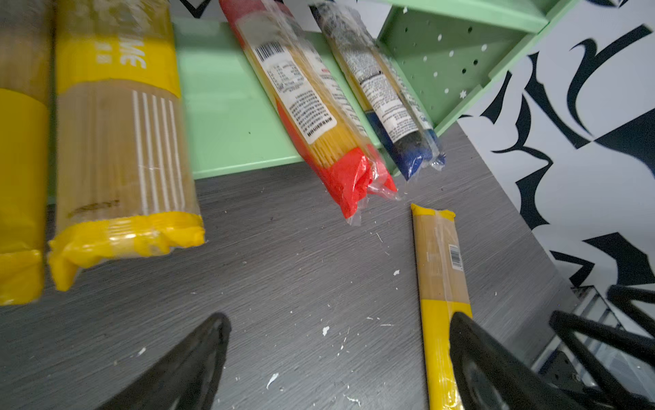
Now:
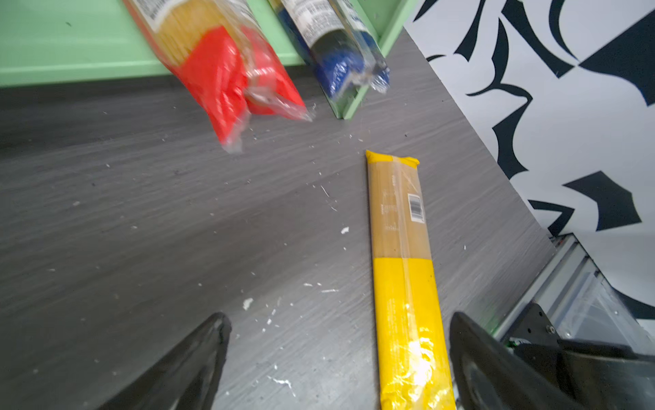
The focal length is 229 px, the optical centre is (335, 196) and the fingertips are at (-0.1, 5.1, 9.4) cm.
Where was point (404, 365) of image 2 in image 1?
[451, 396]
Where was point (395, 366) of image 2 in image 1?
[444, 396]
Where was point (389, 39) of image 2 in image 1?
[443, 128]
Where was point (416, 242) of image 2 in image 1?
[456, 287]
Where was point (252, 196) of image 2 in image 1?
[325, 240]
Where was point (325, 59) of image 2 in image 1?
[406, 153]
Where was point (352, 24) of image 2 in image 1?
[422, 124]
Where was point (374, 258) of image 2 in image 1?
[421, 299]
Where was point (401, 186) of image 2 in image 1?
[442, 237]
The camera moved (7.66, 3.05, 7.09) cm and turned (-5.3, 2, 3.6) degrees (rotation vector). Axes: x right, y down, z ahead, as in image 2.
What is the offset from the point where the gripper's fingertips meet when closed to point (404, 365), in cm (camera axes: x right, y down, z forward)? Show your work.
Match in image 1: (451, 396)
Lens distortion: small
Corrected for the turn = (451, 396) rotated by (5.3, -2, -3.6) degrees = (444, 352)
Shift in x = 444 - 404 = 40 px
Pixels from centre = 444 - 335 = 109 px
Depth = (focal length * move right - pixels from centre * move ahead) / shift = (229 * 7.66 - 109 * 7.09) / 40 = (1754.14 - 772.81) / 40 = 981.33 / 40 = 24.5 cm
Right of the camera: about 7.3 cm
Down from the camera: about 17.0 cm
Offset = (right, down, depth) - fingertips = (7.3, 17.0, 24.5) - (-0.1, 5.1, 9.4) = (7.4, 11.9, 15.1) cm
Between the fingers? no
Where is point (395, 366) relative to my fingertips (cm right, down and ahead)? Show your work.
Match in image 1: (444, 396)
Lens distortion: small
Corrected for the turn = (444, 396) rotated by (5.3, -2, -3.6) degrees = (438, 352)
Shift in x = 438 - 395 = 43 px
Pixels from centre = 438 - 335 = 103 px
Depth = (focal length * move right - pixels from centre * move ahead) / shift = (229 * 7.66 - 103 * 7.09) / 43 = (1754.14 - 730.27) / 43 = 1023.87 / 43 = 23.8 cm
Right of the camera: about 6.2 cm
Down from the camera: about 16.6 cm
Offset = (right, down, depth) - fingertips = (6.2, 16.6, 23.8) - (-0.1, 5.1, 9.4) = (6.3, 11.5, 14.4) cm
Between the fingers? no
